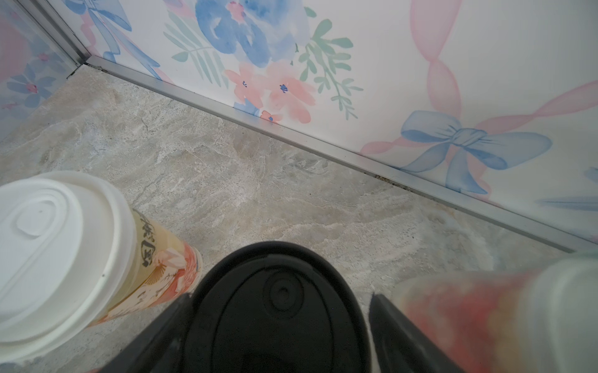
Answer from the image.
To point straight at the cream cup near (65, 251), the robot's hand shifts in its camera picture up.
Along where the gripper points, the separation between its tips and the cream cup near (65, 251) is 12 millimetres.
The arm's lateral step to align the jaws with the cream cup near (65, 251) is 105 millimetres left.
To be in line with the black lid near (278, 310), the fingertips should slide 4 millimetres left.
